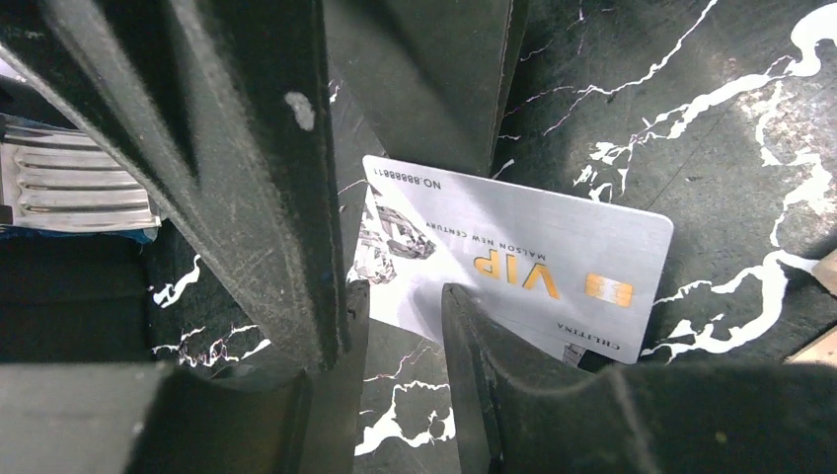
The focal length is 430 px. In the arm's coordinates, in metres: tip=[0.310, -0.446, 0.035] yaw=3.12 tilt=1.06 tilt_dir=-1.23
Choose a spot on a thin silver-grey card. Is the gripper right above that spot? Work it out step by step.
Thin silver-grey card: at (556, 256)
Where the gripper would land: (422, 290)
Error right in the image ~ 0.050 m
Error up in the image ~ 0.011 m
Image right, in the arm's axes = (cos(yaw), sin(yaw)) = (cos(3.12), sin(3.12)) = (-1.000, 0.022)
Image up, in the arm's axes = (-sin(yaw), cos(yaw)) = (-0.022, -1.000)
Move = error right * image right + error up * image up = 0.050 * (-1.000, 0.022) + 0.011 * (-0.022, -1.000) = (-0.050, -0.010) m
Goal = tip + move = (0.310, -0.446) + (-0.050, -0.010) = (0.260, -0.456) m
Distance to move = sqrt((-0.050)**2 + (-0.010)**2) = 0.051 m
Lined up (within 0.02 m)? 0.051 >= 0.02, so no
